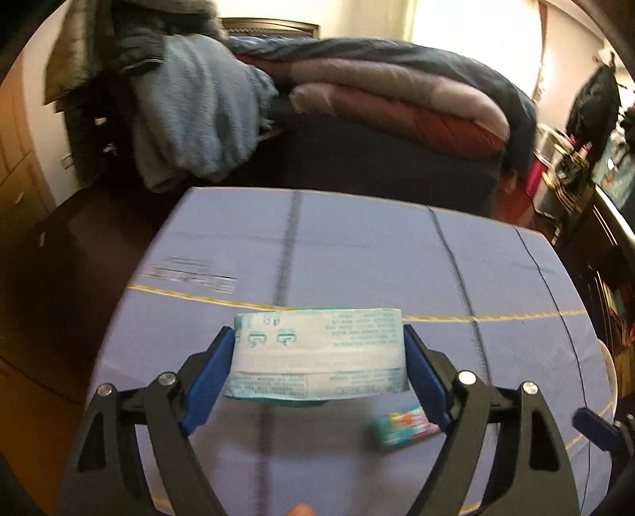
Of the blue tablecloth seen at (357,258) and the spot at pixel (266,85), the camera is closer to the blue tablecloth seen at (357,258).
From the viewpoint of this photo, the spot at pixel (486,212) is 45.4 centimeters away.
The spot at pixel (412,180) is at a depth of 51.1 centimeters.
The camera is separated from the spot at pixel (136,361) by 13.1 centimeters.
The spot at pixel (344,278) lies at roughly 20.0 centimeters from the camera.
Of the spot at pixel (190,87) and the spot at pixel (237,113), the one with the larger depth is the spot at pixel (237,113).
